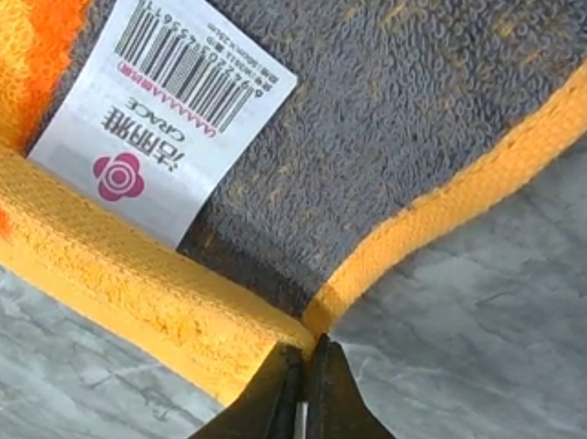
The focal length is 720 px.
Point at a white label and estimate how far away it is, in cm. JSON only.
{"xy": [158, 107], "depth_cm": 12.6}
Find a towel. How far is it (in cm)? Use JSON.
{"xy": [341, 53], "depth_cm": 11.2}
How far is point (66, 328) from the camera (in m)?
0.186
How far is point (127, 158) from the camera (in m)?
0.134
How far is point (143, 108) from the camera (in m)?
0.127
